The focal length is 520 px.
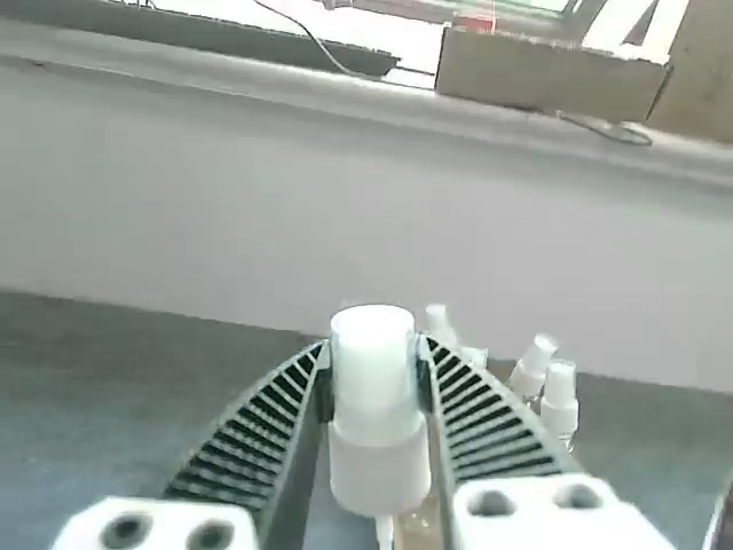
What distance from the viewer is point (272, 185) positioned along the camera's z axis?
1.620ft

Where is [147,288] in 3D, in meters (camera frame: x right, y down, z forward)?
(-0.227, 0.014, 0.539)

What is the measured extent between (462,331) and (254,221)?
0.25m

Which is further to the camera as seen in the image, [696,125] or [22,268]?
[22,268]

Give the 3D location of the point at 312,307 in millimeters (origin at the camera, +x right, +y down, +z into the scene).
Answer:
(-57, 35, 553)

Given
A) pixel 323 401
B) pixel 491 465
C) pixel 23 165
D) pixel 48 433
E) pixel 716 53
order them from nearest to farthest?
pixel 491 465, pixel 323 401, pixel 48 433, pixel 716 53, pixel 23 165

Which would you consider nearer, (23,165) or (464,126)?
(464,126)

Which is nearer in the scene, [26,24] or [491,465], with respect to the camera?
[491,465]

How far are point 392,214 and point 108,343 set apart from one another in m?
0.29

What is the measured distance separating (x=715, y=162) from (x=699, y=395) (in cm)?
30.4

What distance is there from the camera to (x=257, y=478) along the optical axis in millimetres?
87

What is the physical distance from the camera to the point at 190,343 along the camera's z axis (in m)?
0.51

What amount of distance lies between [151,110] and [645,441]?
1.841ft

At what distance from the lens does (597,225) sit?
51.8 centimetres

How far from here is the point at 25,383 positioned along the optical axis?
0.42 metres

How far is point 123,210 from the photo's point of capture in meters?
0.50

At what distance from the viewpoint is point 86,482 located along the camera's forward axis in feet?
1.15

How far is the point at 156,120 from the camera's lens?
18.31 inches

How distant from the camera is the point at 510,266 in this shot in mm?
538

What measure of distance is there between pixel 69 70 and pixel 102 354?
0.25 metres

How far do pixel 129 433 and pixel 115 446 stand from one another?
0.050 feet

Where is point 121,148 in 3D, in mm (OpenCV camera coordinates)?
(-223, -116, 476)

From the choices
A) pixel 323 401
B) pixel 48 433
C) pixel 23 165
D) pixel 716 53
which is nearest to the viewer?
pixel 323 401
